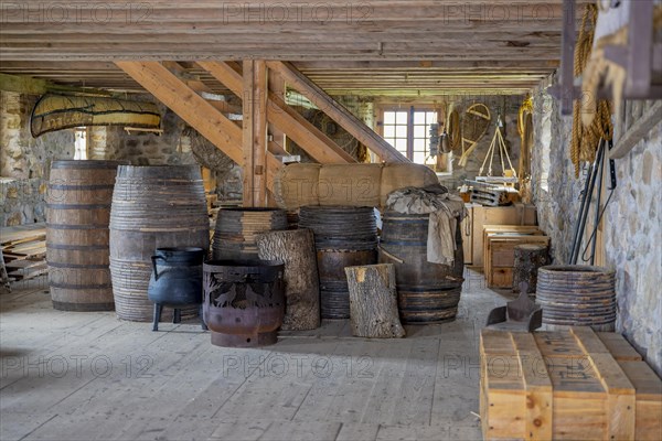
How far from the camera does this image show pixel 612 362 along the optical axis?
391cm

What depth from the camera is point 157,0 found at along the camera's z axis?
17.2 feet

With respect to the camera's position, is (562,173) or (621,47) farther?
(562,173)

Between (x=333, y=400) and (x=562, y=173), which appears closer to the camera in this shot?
(x=333, y=400)

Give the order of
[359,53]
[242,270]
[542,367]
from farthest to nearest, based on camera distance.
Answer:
[359,53]
[242,270]
[542,367]

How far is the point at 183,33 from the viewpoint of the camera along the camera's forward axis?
6.70m

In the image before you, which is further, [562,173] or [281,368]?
[562,173]

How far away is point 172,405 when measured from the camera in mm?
4793

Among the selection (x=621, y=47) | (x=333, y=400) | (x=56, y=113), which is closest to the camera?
(x=621, y=47)

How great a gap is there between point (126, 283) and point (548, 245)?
14.5 feet

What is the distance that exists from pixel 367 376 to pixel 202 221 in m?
2.24

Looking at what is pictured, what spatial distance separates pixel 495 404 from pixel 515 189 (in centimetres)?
906

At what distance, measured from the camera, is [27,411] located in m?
4.64

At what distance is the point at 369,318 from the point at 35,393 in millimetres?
2548

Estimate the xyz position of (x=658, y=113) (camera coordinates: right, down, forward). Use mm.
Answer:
(1420, -467, 3682)

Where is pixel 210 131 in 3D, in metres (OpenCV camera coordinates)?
(-1.19, -0.87, 8.34)

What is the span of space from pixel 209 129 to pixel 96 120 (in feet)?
14.3

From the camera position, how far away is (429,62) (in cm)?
879

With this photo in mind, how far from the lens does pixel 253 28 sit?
6.31 metres

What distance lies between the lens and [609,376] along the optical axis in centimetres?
370

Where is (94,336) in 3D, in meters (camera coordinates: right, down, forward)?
(-1.80, 0.89, 6.46)

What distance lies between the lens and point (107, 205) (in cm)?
723

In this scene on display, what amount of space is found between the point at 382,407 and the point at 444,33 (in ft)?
10.7
